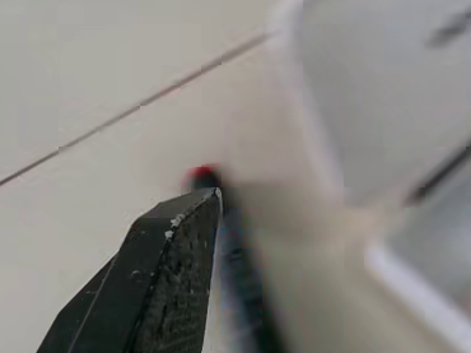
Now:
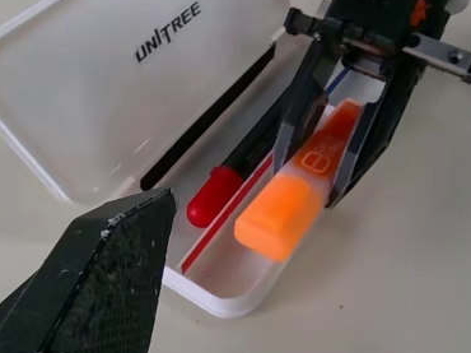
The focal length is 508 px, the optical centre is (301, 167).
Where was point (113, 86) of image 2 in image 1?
[406, 72]
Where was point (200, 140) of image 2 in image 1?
out of view
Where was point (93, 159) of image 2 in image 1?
[369, 154]
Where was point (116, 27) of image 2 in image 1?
[424, 4]
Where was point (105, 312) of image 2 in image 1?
on the gripper
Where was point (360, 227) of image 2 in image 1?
out of view
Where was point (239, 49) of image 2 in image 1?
out of view
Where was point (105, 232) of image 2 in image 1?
on the gripper
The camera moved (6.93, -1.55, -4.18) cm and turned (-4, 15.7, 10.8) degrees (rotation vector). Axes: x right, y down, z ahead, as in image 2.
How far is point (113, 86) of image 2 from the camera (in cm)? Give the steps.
In image 1: (406, 72)
Lens distortion: small
Without the rotation = (406, 72) rotated by (4, -15.7, -10.8) degrees = (244, 31)
Parallax in x = 244 - 113 = 131 px
Pixels from centre = 244 - 301 = -57 px
Depth = (focal length · move right - pixels from centre · move ahead) / parallax = (508 · 6.93 - (-57) · (-4.18)) / 131 = (3520.44 - 238.26) / 131 = 3282.18 / 131 = 25.1 cm
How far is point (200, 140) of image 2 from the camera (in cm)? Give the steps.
In image 1: out of view, so can't triangulate
Estimated depth ≈ 29.2 cm
